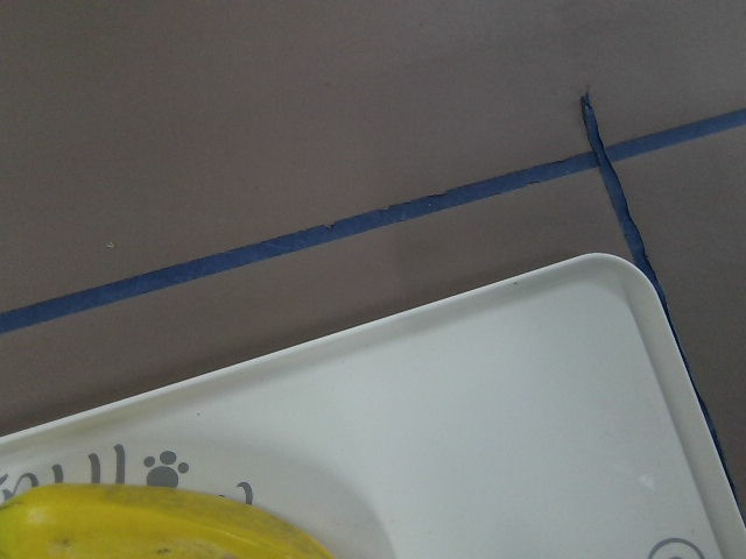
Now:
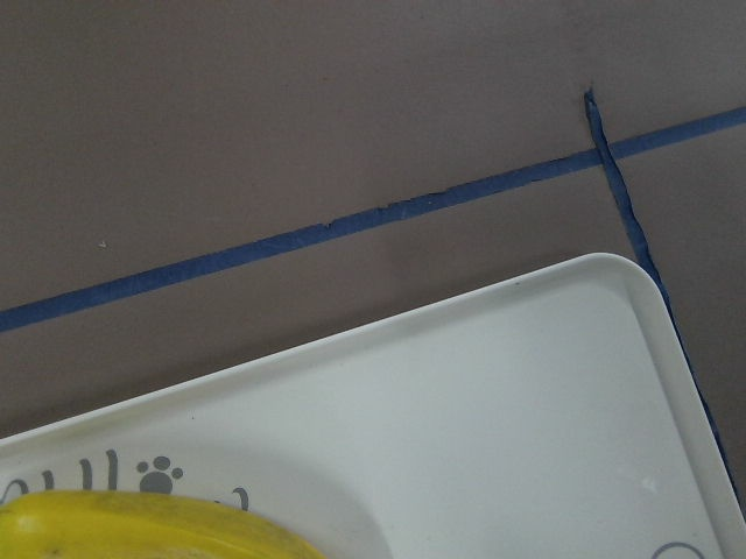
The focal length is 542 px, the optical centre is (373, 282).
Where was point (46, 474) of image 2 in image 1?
[55, 468]
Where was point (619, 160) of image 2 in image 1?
[615, 162]
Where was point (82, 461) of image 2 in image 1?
[90, 456]
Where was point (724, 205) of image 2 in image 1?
[720, 207]
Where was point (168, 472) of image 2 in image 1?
[174, 466]
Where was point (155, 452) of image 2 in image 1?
[162, 447]
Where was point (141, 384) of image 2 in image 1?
[148, 381]
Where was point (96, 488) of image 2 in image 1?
[104, 481]
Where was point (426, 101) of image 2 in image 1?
[425, 106]
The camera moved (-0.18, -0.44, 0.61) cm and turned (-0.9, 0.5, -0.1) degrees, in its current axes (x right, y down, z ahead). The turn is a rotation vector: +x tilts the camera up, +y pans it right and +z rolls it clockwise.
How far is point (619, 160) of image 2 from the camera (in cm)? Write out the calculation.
In image 1: (615, 162)
Lens distortion: small
Without the rotation = (615, 162) rotated by (0.9, -0.5, 0.1) degrees = (610, 154)
Disparity in x = 610 - 619 = -9 px, too small to triangulate
Depth by eye ≈ 31.3 cm
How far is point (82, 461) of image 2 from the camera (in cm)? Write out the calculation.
In image 1: (90, 456)
Lens distortion: small
Without the rotation = (90, 456) rotated by (0.9, -0.5, 0.1) degrees = (85, 447)
Disparity in y = 447 - 461 = -14 px
Pixels from centre = 447 - 282 = 165 px
Depth = (focal length · move down - pixels from centre · move ahead) / disparity = (542 · (-0.44) - 165 · 0.61) / (-14) = (-238.48 - 100.65) / (-14) = -339.13 / (-14) = 24.2 cm
